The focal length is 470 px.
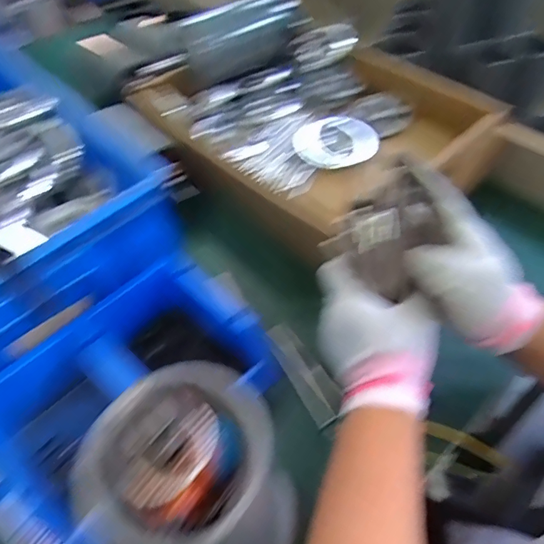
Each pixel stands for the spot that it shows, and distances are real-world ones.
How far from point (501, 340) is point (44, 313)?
1.222 feet

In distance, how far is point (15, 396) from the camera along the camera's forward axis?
39.6 centimetres

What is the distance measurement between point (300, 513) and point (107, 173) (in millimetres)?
366

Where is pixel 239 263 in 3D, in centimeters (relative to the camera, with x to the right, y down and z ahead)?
(-3.9, -1.0, 56.1)

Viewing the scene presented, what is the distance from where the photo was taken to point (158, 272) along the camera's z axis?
0.416 metres

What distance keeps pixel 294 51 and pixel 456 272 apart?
464 millimetres

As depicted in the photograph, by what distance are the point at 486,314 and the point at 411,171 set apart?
0.400 feet

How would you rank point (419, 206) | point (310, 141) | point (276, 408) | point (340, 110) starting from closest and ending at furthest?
point (419, 206)
point (276, 408)
point (310, 141)
point (340, 110)

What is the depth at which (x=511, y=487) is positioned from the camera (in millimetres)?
1130

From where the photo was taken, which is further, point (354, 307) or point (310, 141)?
point (310, 141)

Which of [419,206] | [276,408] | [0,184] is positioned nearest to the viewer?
[419,206]

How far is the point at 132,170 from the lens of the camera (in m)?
0.485

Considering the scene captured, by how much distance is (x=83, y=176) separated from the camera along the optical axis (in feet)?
1.578

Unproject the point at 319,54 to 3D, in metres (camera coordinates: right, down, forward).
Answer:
(0.064, -0.293, 0.630)

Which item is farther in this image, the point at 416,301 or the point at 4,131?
the point at 4,131

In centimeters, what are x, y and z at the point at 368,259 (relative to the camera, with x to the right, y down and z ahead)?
(7.0, -0.9, 34.0)

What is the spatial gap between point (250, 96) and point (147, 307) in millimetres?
326

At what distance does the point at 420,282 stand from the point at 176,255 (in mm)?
221

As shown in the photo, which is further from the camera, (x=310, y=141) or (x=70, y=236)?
(x=310, y=141)

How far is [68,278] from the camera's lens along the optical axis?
1.332ft

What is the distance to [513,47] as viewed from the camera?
872mm

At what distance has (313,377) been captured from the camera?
43.0 centimetres

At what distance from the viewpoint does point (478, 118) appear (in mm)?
548
